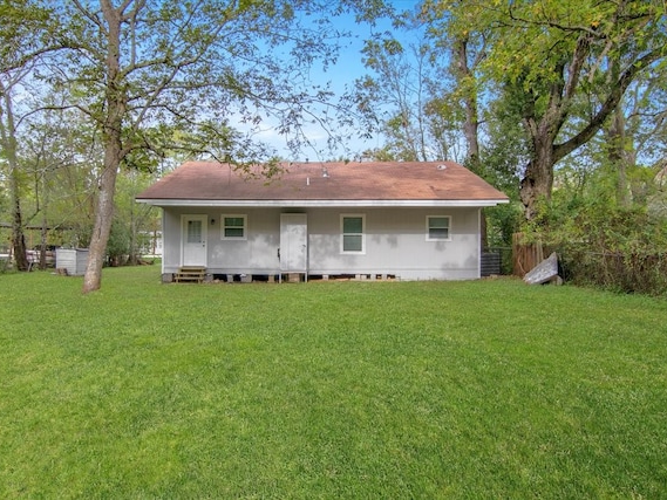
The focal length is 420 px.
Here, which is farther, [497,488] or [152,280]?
[152,280]

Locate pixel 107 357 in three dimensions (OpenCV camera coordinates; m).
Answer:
(-2.56, 1.22, 4.70)

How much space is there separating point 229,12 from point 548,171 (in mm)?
11024

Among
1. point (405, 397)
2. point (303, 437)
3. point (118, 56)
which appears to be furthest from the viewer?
point (118, 56)

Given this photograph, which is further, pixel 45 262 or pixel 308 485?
pixel 45 262

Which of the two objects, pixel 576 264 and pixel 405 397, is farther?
pixel 576 264

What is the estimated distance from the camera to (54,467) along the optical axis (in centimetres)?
271

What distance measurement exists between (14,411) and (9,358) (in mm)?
1621

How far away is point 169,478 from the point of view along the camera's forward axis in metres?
2.58

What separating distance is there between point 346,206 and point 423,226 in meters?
2.42

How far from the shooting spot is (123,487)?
2.50 m

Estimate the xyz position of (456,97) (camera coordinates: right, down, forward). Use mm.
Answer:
(1991, -2469, 6861)

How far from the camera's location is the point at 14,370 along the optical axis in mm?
4389

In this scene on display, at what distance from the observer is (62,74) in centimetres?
931

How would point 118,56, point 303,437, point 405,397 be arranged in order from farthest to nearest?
point 118,56
point 405,397
point 303,437

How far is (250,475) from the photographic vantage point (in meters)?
2.59

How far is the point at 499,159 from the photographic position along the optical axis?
56.6 feet

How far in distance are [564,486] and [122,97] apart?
400 inches

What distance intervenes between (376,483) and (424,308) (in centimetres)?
505

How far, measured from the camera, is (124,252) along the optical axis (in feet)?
76.4

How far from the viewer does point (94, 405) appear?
3.55 metres

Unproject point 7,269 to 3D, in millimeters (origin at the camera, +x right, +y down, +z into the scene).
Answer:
(-13398, 822, 16998)

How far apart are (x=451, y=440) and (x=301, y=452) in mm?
1040
